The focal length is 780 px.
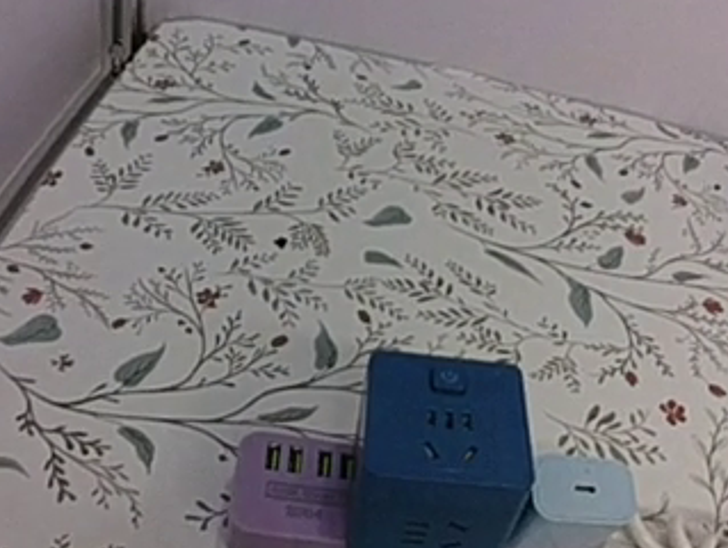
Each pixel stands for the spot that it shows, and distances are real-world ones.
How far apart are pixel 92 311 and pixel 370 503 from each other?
0.206 metres

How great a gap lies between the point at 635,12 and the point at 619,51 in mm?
38

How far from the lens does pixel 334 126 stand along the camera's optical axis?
553mm

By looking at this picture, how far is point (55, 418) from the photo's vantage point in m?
0.347

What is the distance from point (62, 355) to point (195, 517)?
111 millimetres

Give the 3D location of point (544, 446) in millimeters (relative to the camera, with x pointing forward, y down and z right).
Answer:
(382, 88, 90)

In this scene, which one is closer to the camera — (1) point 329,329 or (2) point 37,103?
(1) point 329,329

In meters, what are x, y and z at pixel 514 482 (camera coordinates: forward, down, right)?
(0.256, 0.072, 0.050)

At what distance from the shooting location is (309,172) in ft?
1.675

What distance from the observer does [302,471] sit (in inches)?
12.51

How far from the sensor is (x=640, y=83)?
0.625 meters

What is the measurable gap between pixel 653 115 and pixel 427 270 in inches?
12.40

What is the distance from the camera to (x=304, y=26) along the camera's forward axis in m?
0.634

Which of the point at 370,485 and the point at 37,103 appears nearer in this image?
the point at 370,485

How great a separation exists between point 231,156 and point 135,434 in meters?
0.221

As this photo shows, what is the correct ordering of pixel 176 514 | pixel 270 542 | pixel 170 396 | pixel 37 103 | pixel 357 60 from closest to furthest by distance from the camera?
pixel 270 542 < pixel 176 514 < pixel 170 396 < pixel 37 103 < pixel 357 60

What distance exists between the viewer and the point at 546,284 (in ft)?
1.540

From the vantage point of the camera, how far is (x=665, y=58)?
0.604m

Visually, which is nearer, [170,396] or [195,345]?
[170,396]

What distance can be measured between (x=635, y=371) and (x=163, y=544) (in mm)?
273

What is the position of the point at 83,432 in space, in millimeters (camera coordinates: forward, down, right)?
(345, 75, -131)

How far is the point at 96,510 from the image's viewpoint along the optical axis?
0.319 metres

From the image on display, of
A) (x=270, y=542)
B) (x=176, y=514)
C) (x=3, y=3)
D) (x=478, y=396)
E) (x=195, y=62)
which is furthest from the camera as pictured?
(x=195, y=62)
